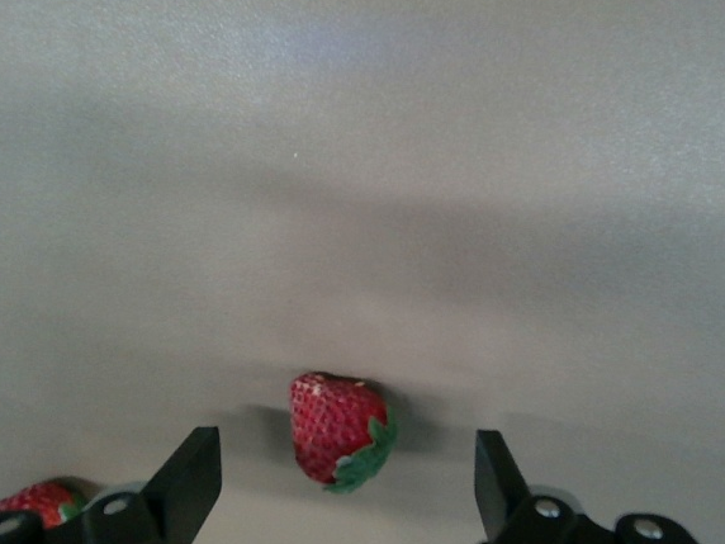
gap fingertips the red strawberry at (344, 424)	2.0 centimetres.
